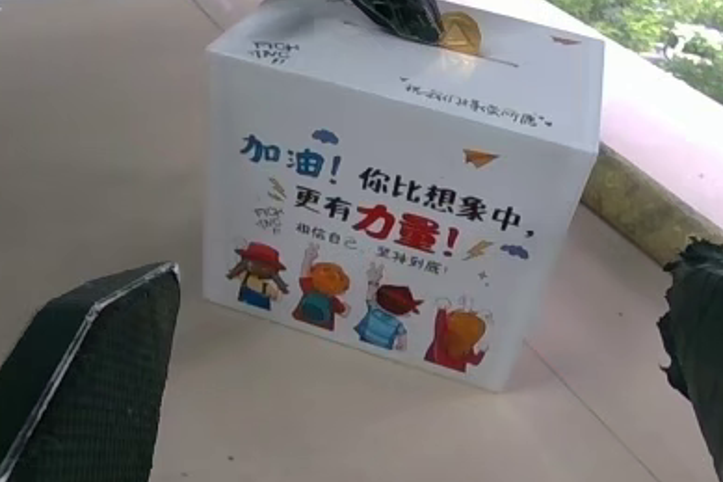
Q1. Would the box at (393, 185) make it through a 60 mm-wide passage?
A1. No.

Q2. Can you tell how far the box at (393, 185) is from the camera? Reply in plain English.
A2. Its depth is about 305 mm.

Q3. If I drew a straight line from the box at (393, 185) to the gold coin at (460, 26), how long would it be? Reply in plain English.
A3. It comes to 95 mm.

